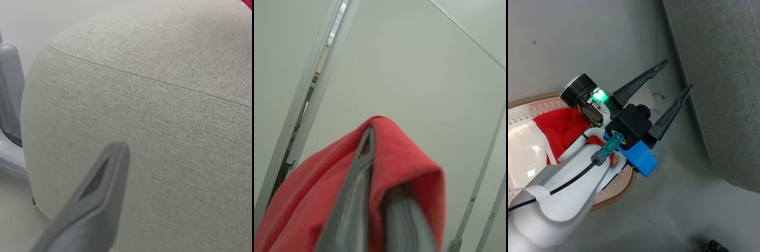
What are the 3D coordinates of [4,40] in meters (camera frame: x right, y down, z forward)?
(-0.209, -0.152, 0.663)

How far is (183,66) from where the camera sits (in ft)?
0.988

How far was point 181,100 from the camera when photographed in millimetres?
286

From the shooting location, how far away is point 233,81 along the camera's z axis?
0.272m

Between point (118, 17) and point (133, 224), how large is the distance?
23.3 centimetres

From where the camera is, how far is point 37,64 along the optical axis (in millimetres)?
403

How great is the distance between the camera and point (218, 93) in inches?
10.68

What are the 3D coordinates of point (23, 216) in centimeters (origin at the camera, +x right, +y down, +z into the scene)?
(-17.1, 15.6, 63.8)

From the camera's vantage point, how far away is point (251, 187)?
0.823 ft

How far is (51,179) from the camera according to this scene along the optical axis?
1.379 feet

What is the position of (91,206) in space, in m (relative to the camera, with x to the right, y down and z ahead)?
(-0.008, 0.019, 0.083)

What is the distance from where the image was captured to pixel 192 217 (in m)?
0.300

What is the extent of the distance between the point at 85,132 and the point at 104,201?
267 millimetres

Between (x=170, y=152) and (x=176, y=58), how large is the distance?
87 millimetres

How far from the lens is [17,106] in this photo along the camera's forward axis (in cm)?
71.8

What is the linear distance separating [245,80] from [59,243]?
0.232 meters
